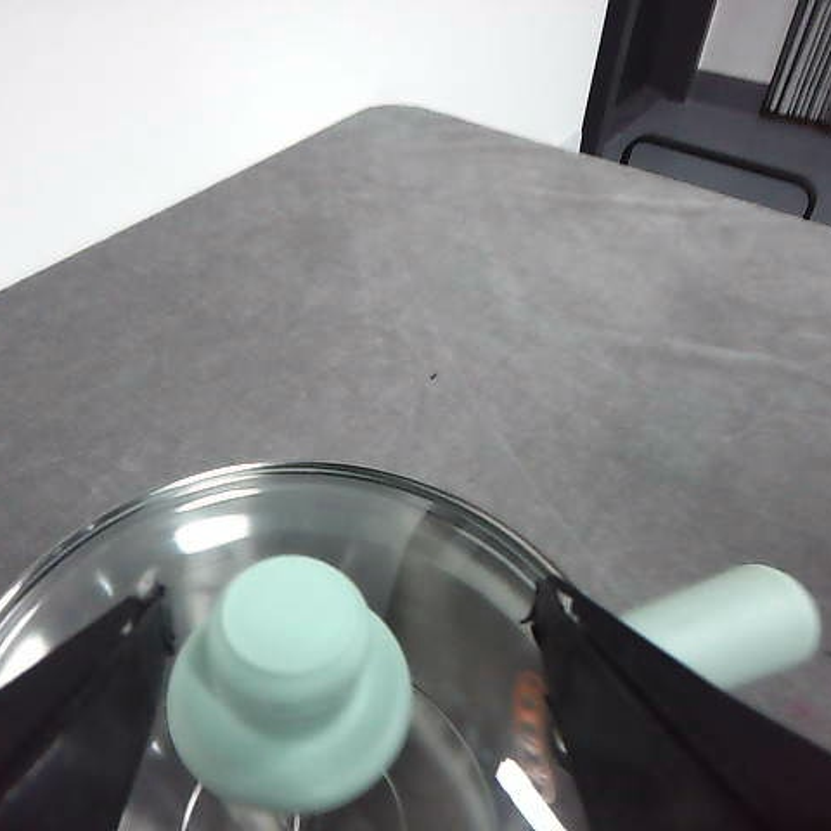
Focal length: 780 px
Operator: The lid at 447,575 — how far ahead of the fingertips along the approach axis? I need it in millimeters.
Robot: ~78 mm.
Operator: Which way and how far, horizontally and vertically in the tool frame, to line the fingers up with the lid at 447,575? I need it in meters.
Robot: 0.024 m right; 0.043 m down.
